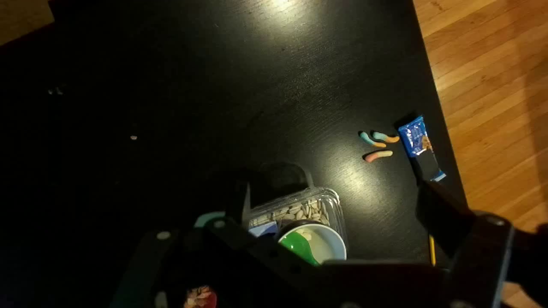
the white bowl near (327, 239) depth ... 472 millimetres
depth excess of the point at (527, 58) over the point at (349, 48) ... 960 millimetres
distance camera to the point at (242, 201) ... 135 millimetres
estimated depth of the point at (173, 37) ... 451 millimetres
